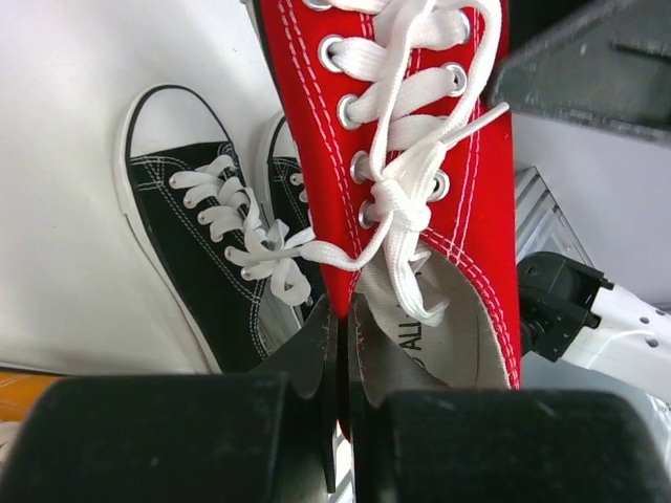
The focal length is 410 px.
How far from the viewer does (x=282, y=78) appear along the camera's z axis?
11.0cm

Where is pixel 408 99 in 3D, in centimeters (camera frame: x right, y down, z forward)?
(1.8, -4.1, 11.0)

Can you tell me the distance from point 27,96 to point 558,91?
0.325 meters

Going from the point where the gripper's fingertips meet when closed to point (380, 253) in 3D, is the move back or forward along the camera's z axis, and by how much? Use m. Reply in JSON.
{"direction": "back", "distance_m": 0.026}

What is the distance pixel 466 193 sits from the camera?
0.118 meters

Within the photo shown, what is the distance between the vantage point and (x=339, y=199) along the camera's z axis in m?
0.113

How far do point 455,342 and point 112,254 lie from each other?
253 mm

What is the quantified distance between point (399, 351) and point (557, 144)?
59.9cm

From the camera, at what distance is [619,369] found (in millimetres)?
320

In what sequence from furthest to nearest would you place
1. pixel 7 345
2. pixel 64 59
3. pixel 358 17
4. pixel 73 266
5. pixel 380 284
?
pixel 64 59 > pixel 73 266 > pixel 7 345 > pixel 380 284 > pixel 358 17

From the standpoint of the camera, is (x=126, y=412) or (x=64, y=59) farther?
(x=64, y=59)

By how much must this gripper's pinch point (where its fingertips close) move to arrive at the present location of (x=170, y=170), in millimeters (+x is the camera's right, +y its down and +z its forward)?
(-117, -75, 129)

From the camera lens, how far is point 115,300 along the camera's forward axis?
0.927 feet

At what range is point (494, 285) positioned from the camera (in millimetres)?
124

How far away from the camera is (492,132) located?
4.64 inches

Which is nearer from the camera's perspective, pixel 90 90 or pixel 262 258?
pixel 262 258

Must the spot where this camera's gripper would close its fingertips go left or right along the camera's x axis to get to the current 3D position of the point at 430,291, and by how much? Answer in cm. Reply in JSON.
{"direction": "right", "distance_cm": 2.8}

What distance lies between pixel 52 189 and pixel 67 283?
0.065m

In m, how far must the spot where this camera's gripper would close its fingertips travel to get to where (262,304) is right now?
0.129

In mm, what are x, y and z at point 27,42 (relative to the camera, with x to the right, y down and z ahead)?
(-219, -147, 284)

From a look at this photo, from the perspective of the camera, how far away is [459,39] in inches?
4.20

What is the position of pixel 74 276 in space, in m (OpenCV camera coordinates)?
(-0.178, 0.016, 0.272)

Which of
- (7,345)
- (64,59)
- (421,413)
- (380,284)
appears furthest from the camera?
(64,59)

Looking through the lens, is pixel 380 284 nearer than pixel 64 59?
Yes

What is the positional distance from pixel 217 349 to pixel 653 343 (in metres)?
0.324

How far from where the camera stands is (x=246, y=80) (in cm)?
37.7

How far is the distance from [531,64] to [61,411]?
0.132 meters
